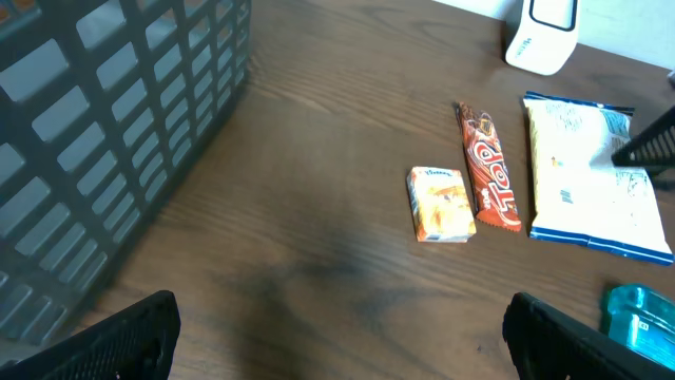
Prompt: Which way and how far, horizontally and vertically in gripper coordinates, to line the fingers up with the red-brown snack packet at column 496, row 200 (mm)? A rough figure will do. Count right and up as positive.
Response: 163, -93

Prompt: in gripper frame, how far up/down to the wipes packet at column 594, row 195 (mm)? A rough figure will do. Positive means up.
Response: -100

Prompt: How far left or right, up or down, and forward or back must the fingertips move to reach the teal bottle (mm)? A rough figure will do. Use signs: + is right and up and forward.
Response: 272, -159, 157

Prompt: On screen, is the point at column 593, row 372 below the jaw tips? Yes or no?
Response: yes

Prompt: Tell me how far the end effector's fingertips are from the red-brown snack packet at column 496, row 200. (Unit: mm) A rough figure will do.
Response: 309

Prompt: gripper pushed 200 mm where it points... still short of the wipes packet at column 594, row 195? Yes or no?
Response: yes

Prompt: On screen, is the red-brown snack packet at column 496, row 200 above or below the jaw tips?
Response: above

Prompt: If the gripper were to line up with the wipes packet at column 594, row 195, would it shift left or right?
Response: right

